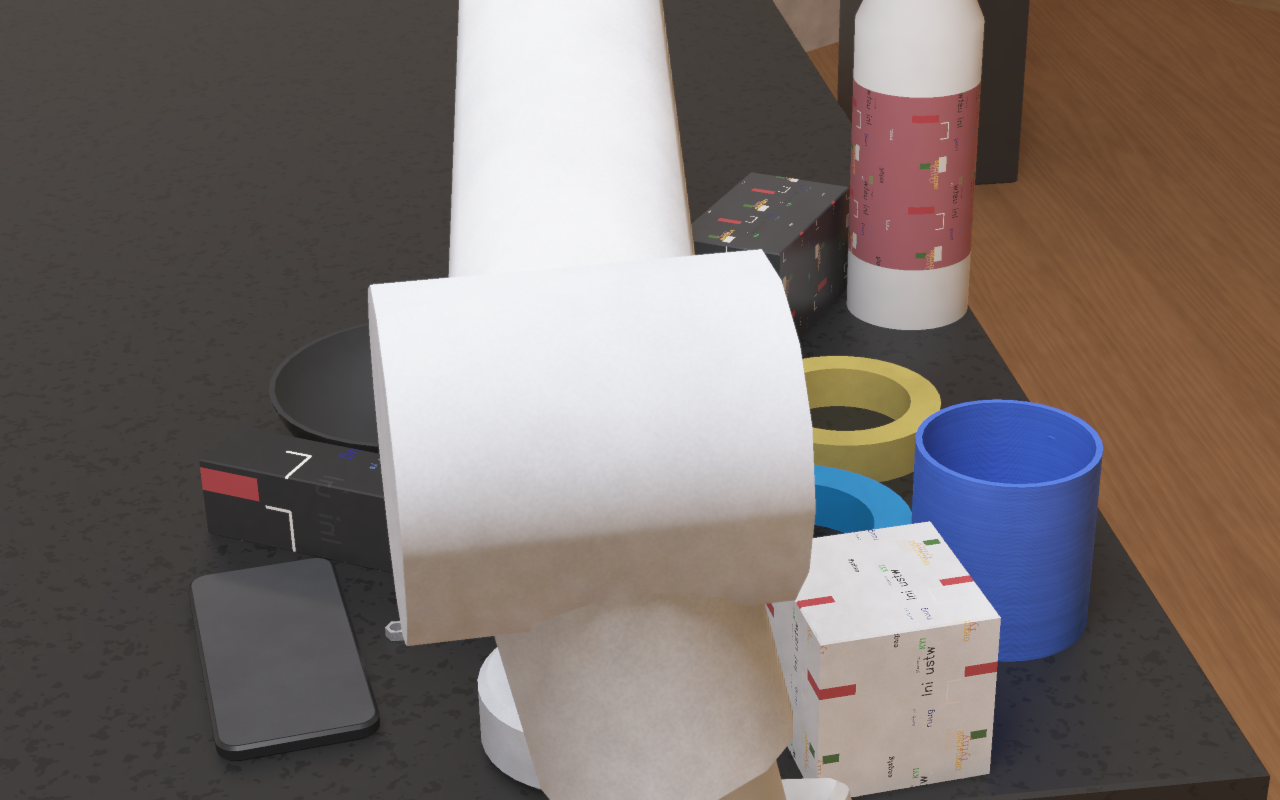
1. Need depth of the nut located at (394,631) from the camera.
100.0 cm
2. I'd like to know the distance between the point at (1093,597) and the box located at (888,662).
20.3 cm
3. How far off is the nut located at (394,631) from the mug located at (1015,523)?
29.5 cm
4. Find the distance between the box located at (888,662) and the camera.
86.2 cm
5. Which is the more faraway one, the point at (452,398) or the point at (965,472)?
The point at (965,472)
